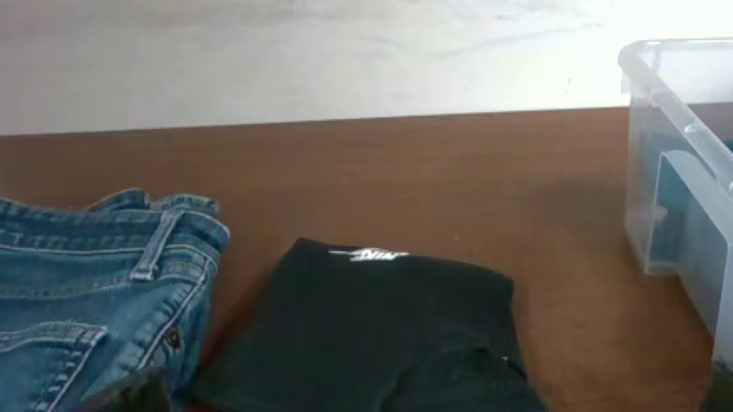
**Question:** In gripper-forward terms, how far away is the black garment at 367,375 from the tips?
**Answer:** 134 mm

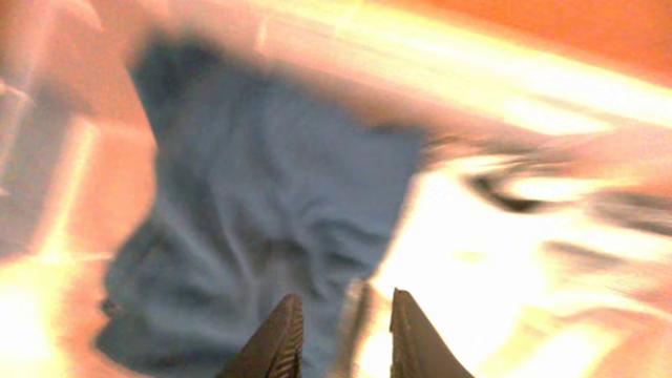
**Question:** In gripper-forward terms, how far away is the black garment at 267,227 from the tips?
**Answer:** 134 mm

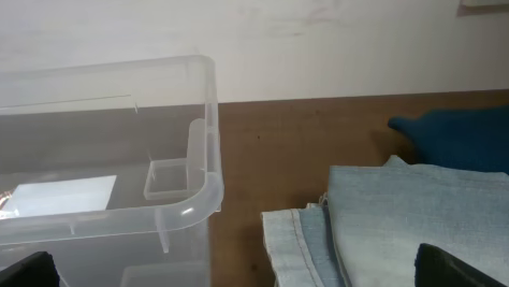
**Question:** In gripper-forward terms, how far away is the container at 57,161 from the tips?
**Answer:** 339 mm

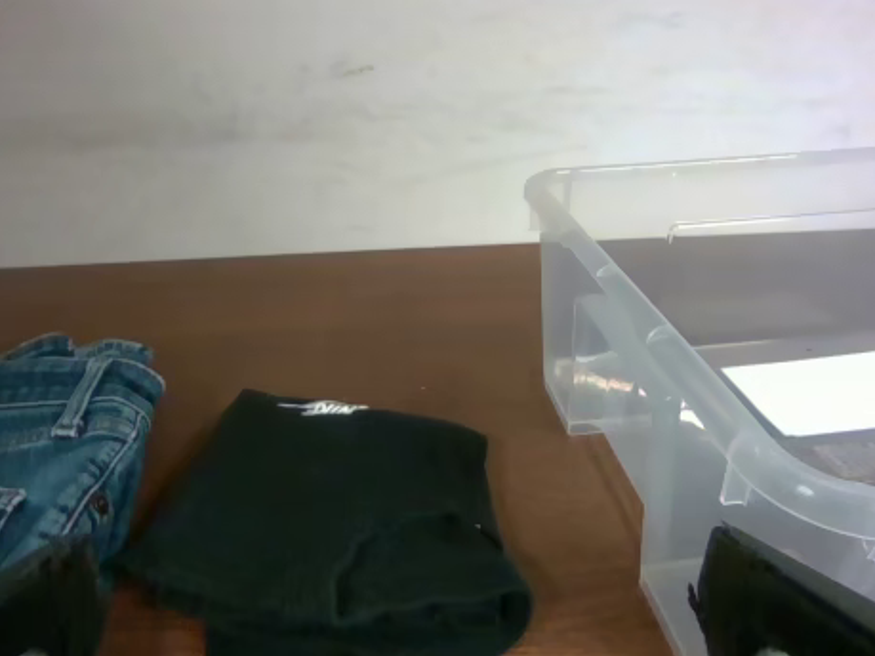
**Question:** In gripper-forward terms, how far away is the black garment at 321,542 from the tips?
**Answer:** 135 mm

